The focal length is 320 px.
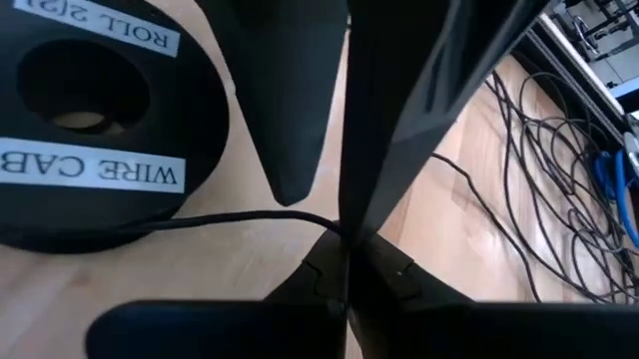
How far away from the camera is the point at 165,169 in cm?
8.2

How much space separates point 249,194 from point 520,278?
0.182m

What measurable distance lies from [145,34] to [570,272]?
0.980 feet

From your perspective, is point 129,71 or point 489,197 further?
point 489,197

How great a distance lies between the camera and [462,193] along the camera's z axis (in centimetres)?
20.2

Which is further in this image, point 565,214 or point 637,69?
point 637,69

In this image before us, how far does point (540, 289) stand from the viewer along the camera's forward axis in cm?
21.1

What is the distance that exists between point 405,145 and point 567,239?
10.50 inches

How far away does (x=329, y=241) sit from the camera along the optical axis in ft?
0.270

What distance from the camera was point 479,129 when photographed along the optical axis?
240 millimetres

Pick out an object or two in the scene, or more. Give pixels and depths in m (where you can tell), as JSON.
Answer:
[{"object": "cord", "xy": [323, 222]}, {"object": "black spool", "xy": [90, 119], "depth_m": 0.098}]

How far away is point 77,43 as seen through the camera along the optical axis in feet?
0.268

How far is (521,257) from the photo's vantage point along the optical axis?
21.1 centimetres

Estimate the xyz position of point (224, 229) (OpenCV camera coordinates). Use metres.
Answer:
(-0.035, 0.019, 0.119)

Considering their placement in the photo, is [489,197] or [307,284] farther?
[489,197]

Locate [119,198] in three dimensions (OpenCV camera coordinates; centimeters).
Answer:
(-4.6, 0.5, 7.5)

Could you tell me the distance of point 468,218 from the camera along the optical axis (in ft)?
0.644

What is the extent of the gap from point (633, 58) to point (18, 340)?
4543 millimetres
